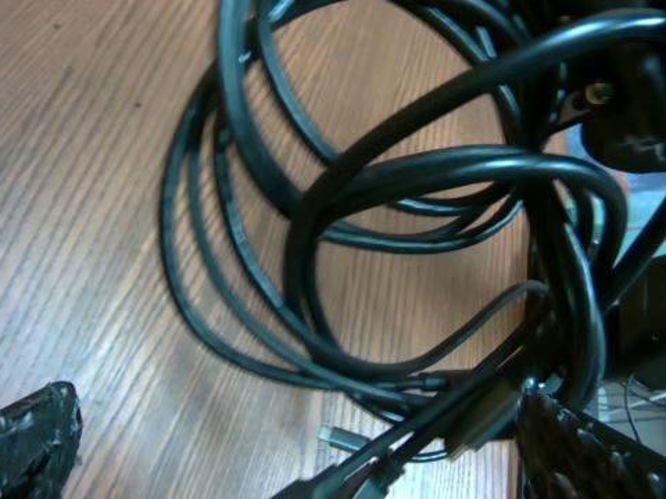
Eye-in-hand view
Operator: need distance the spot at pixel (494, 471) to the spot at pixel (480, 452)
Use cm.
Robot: 2.0cm.
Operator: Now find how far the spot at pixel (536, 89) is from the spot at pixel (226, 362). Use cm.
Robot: 26.5cm.
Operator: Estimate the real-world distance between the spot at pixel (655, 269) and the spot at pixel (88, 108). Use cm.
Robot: 46.3cm.
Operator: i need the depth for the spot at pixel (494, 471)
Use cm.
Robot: 39.5cm.
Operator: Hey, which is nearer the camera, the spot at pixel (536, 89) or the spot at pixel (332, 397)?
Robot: The spot at pixel (536, 89).
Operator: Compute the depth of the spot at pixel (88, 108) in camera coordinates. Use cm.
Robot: 35.0cm.
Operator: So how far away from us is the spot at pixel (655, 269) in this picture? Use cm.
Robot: 35.9cm.
